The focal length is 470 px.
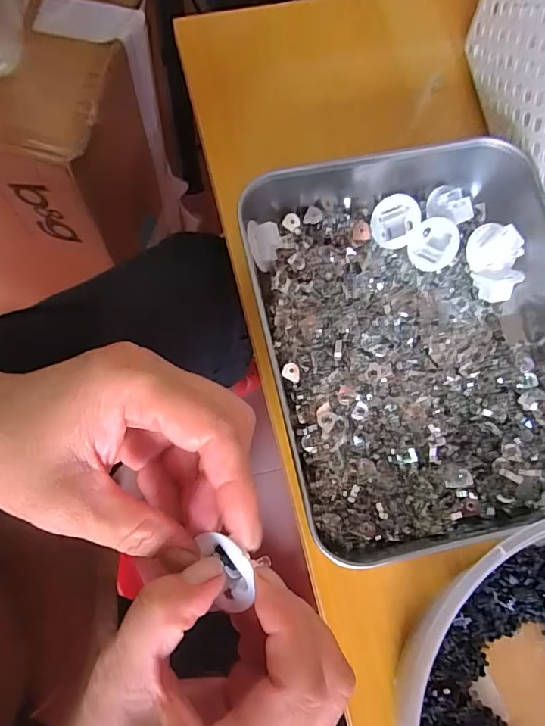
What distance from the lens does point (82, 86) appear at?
1.610ft

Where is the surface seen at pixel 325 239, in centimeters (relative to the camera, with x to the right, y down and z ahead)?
(3.6, -8.0, 36.2)

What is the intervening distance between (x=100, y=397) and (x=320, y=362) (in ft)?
0.64

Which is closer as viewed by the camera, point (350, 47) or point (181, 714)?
point (181, 714)

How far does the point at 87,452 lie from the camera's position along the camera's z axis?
0.16m

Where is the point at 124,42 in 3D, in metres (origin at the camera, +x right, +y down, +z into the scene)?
(-0.143, -0.291, 0.517)

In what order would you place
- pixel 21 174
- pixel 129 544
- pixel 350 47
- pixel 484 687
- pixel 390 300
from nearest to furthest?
pixel 129 544, pixel 484 687, pixel 390 300, pixel 21 174, pixel 350 47

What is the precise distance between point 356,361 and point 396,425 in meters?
0.05

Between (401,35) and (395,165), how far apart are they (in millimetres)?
276

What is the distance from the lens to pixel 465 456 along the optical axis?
31.2 centimetres

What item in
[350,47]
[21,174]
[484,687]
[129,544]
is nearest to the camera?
[129,544]

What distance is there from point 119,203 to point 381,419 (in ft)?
1.32

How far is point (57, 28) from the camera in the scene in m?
0.52

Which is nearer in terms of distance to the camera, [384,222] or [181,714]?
[181,714]

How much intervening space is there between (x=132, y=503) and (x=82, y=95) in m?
0.45

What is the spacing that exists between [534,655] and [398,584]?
90 mm

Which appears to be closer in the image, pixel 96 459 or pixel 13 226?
pixel 96 459

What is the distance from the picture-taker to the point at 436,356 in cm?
34.5

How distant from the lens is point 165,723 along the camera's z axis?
0.440 feet

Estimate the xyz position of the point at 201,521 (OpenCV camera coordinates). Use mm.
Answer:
(-27, 62, 170)

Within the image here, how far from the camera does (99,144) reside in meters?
0.50

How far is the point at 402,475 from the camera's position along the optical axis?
0.995 feet

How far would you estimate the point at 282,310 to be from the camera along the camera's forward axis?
34.2 cm
